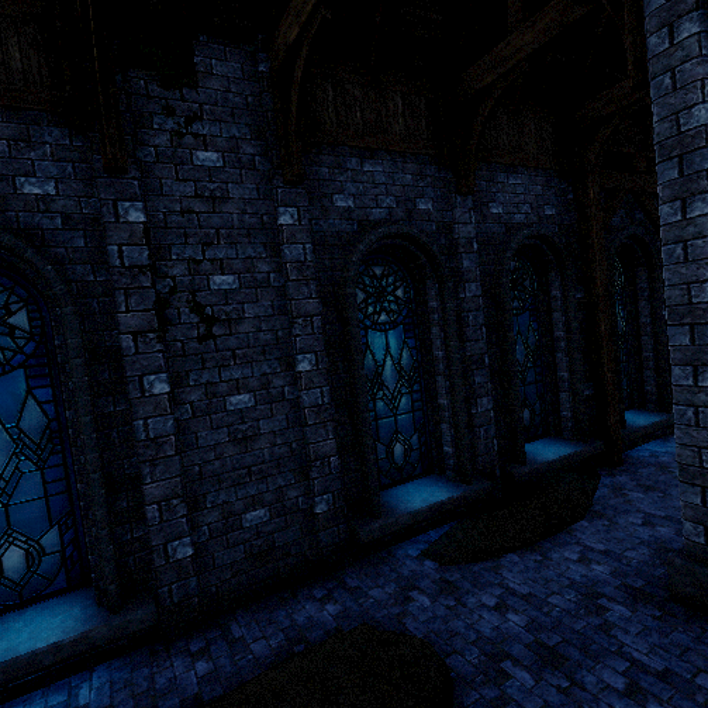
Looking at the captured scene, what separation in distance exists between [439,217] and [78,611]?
6.98 m

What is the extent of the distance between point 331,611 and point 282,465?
1.84m

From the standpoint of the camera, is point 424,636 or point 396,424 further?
point 396,424

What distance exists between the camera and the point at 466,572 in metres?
5.81

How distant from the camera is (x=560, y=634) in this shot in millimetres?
4474

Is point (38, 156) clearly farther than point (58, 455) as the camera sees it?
No

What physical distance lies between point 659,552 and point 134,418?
262 inches

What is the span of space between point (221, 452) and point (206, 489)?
1.52 ft

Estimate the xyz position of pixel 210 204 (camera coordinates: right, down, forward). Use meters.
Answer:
(-1.75, -1.82, 5.58)

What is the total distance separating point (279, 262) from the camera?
598 centimetres

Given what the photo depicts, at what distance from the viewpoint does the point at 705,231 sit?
162 inches

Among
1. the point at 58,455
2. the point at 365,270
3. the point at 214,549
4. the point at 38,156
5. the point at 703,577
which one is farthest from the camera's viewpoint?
the point at 365,270

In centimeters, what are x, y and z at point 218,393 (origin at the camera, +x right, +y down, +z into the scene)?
(-165, 49, 560)

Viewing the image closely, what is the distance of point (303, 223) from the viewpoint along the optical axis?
6.07 meters

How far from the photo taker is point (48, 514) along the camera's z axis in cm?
513

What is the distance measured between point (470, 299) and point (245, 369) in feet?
12.8

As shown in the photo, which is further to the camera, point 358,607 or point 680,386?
point 358,607

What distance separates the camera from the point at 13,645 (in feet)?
14.8

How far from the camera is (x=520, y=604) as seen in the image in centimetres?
502

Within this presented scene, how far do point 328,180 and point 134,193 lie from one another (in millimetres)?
2493

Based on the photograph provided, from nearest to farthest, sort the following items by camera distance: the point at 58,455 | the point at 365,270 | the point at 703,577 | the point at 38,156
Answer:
the point at 703,577
the point at 38,156
the point at 58,455
the point at 365,270

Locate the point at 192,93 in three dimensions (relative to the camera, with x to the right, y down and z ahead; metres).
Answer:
(-1.93, -3.12, 5.50)

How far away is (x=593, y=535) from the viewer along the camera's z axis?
20.6 feet
